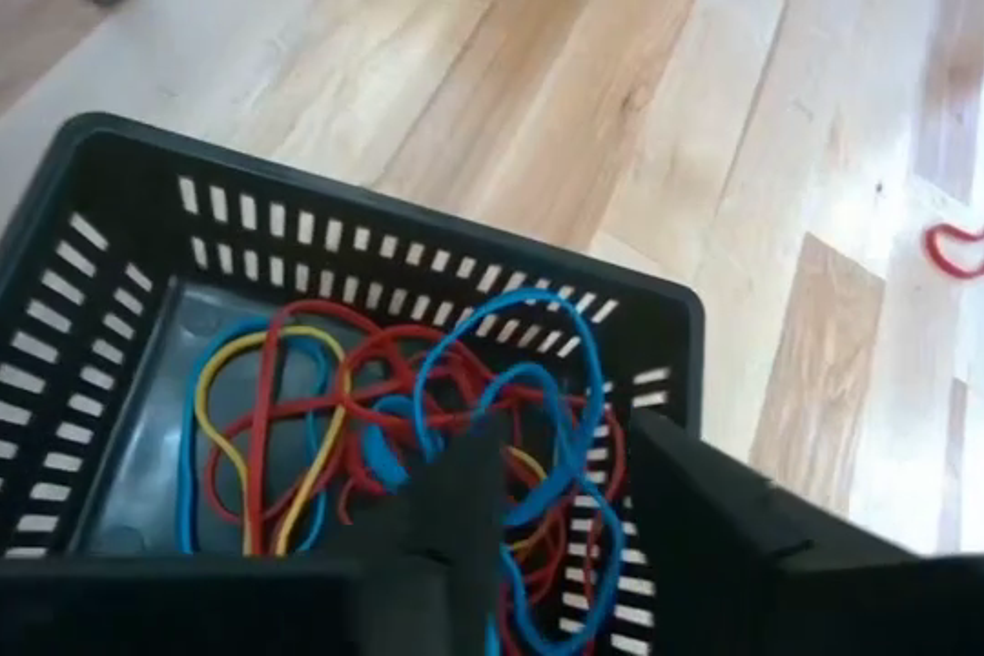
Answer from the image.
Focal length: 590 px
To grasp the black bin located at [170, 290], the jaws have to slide left.
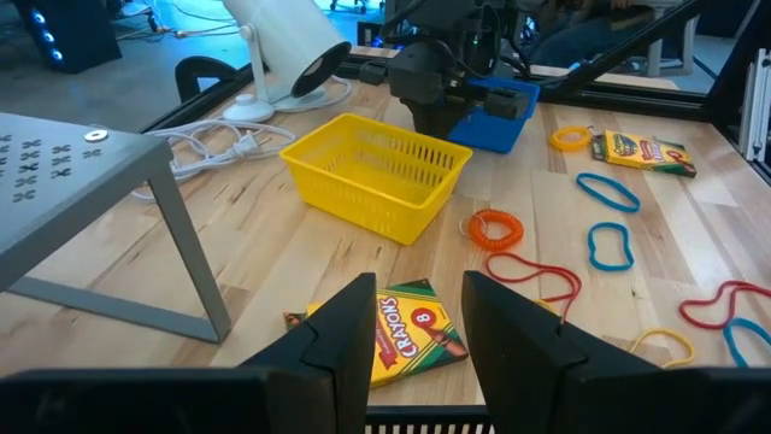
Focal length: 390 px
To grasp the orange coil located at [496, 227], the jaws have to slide right.
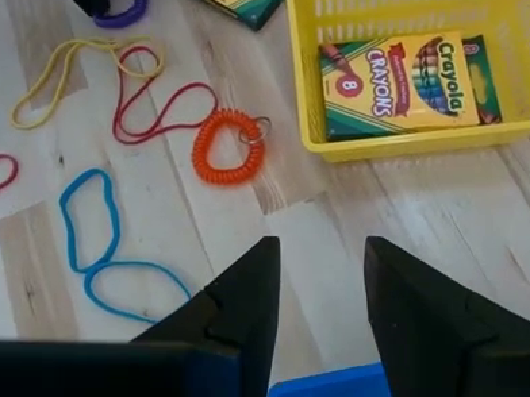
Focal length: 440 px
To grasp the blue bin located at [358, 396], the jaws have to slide right.
